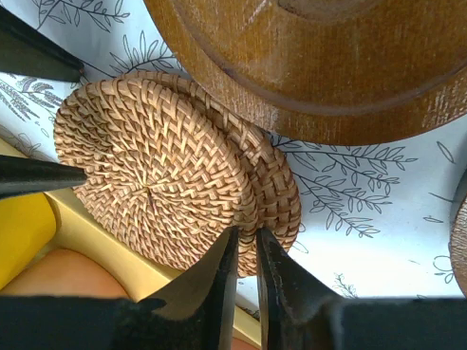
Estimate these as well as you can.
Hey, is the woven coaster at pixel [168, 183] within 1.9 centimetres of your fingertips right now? no
